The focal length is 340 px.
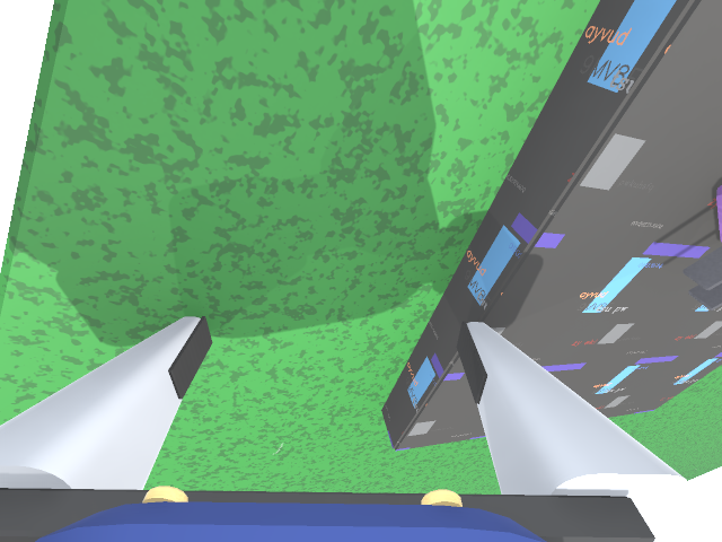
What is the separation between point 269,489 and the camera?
0.19 m

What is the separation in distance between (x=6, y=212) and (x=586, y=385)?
40.90 inches

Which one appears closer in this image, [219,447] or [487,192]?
[487,192]

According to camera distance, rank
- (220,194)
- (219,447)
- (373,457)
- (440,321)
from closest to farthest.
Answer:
(220,194) → (440,321) → (219,447) → (373,457)

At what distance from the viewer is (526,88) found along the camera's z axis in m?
0.07

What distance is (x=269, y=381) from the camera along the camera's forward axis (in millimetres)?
122

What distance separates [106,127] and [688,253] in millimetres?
143

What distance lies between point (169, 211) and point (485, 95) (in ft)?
0.23

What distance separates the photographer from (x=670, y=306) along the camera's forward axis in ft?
0.38

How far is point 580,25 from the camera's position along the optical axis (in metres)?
0.07

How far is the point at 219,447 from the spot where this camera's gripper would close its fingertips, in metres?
0.09

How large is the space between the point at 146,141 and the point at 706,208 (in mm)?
127

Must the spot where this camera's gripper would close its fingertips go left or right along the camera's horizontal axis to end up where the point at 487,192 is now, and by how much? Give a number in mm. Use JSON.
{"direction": "right", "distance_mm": 40}

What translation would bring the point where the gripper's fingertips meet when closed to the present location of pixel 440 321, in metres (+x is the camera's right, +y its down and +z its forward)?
(0.034, 0.000, 0.018)

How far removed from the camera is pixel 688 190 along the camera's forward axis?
0.08 m

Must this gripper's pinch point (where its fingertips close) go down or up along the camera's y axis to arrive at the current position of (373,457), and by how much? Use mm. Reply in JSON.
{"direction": "down", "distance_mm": 89}

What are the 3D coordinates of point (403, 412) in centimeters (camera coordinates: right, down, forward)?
(1.7, 5.6, 13.7)

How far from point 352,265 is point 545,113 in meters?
0.06

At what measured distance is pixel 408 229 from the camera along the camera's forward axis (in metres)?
0.09

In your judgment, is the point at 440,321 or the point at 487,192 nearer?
the point at 487,192

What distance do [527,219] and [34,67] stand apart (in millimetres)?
849

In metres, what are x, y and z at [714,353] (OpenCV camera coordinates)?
(0.163, 0.038, 0.159)

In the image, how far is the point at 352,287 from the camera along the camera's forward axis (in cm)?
10.1

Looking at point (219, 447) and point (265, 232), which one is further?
point (219, 447)

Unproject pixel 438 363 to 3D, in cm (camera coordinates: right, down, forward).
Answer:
(2.6, 3.0, 11.4)

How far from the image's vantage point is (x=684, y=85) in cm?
6.1

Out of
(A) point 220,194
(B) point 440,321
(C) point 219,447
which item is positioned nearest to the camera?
(A) point 220,194
